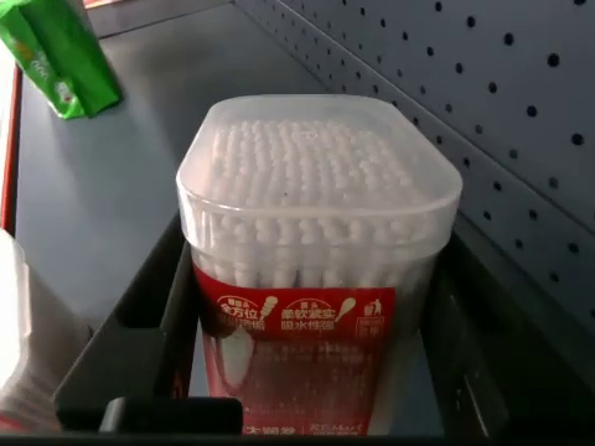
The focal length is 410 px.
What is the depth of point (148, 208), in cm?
31.1
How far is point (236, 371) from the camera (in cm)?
10.5
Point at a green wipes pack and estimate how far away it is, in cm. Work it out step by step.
Location: (44, 31)
Edge pixels: (24, 72), (88, 29)
Size in the image = √((88 - 24)² + (72 - 29)²) = 77 px
Physical size ≈ 7.1 cm
Depth = focal length · physical size / size in the image = 410 · 7.1 / 77 = 37.8 cm
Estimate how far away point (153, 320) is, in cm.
8.9
